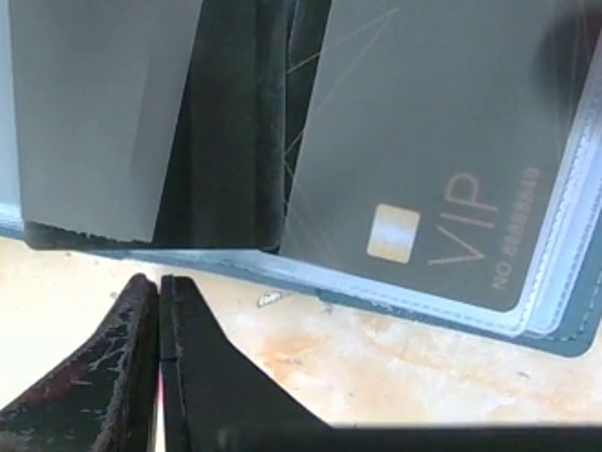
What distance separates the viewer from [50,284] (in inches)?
7.01

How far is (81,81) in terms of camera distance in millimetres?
152

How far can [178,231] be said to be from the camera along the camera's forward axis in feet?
0.531

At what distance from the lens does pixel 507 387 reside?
0.611 ft

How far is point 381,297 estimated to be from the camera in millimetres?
166

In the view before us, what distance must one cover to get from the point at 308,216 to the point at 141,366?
0.228 feet

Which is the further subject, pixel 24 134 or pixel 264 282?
pixel 264 282

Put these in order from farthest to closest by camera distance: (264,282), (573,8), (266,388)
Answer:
(264,282), (573,8), (266,388)

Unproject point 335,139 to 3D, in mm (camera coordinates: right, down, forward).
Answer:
(6, -17, 157)

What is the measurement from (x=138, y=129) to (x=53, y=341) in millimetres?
60

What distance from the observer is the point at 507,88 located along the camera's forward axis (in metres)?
0.152

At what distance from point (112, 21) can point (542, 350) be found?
114 millimetres

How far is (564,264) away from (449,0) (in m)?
0.056

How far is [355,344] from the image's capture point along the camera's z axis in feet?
0.600

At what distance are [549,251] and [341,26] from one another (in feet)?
0.195

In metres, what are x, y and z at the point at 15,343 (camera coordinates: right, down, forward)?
(-0.068, 0.028, 0.182)

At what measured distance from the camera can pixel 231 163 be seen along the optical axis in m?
0.158

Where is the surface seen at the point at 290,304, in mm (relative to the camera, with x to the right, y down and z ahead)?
(-3, 17, 180)

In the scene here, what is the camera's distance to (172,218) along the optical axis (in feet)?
0.528

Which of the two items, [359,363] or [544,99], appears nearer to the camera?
[544,99]

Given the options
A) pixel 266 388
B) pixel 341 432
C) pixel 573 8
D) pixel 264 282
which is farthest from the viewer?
pixel 264 282

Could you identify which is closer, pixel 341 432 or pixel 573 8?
pixel 341 432

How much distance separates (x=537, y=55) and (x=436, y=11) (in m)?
0.020
